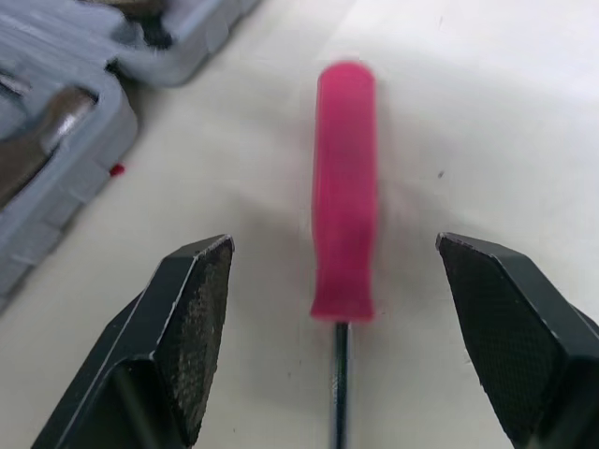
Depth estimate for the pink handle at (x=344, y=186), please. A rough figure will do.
0.11 metres
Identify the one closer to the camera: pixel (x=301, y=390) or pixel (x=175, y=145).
Pixel (x=301, y=390)
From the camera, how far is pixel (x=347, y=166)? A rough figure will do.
0.11 metres
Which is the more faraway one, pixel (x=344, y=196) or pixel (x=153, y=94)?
Pixel (x=153, y=94)
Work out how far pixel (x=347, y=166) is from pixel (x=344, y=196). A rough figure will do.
0.01 metres
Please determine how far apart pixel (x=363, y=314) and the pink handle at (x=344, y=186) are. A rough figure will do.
0.04 metres
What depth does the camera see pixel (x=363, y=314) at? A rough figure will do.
0.10 metres
